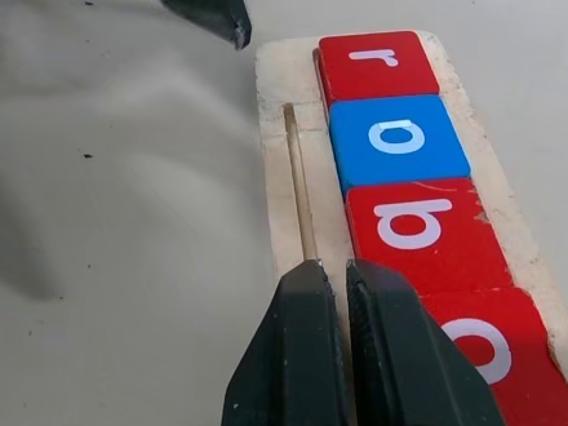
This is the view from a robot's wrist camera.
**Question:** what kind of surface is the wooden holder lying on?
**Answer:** a plain pale grey surface with a few dark specks

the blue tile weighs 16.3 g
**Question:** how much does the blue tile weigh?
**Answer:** the blue tile weighs 16.3 g.

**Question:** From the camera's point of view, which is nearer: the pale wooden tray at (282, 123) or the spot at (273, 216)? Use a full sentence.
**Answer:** In the comparison between the pale wooden tray at (282, 123) and the spot at (273, 216), the closer to the camera is the spot at (273, 216).

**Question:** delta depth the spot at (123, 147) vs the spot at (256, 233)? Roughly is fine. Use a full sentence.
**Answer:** Taking the spot at (256, 233) as the reference, the spot at (123, 147) is farther away by 2 centimetres.

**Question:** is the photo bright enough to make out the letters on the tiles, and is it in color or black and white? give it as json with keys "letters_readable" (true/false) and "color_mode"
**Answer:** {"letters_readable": true, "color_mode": "color"}

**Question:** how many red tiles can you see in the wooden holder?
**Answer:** three red tiles

